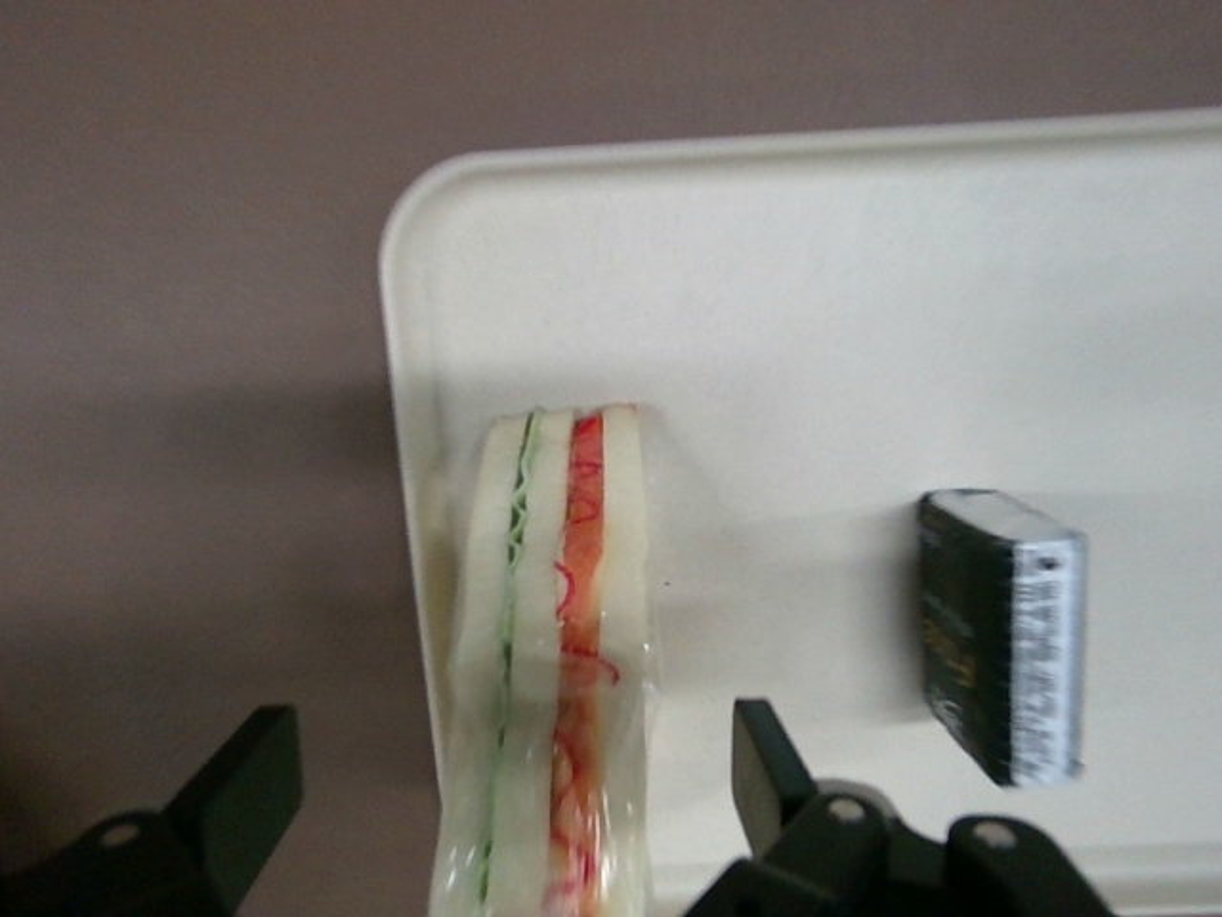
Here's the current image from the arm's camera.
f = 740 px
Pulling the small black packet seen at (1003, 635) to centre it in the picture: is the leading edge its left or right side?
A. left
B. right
A
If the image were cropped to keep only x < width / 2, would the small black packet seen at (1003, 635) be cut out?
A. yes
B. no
A
